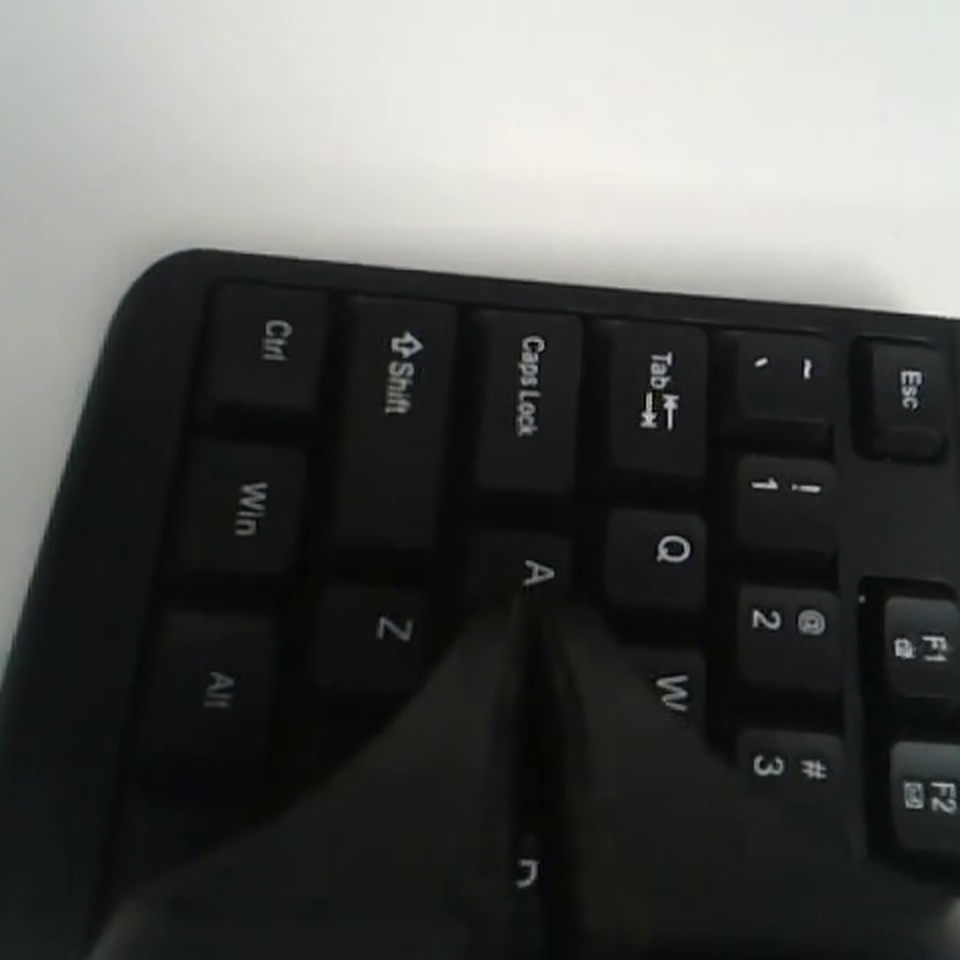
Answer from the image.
Q: Vertically, in the gripper's view, how far is the keyboard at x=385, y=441 from the jaws' center line?
A: Seen from the wrist camera, the keyboard sits off the gripper axis vertically, at 2.5 cm up.
Q: how far sideways is the keyboard from the tool tip
A: Seen from the wrist camera, the keyboard is offset from the fingertips by 2.0 cm to the left.
Q: Camera distance of the keyboard?
A: Along the camera's viewing axis, the keyboard is 13.9 cm out.
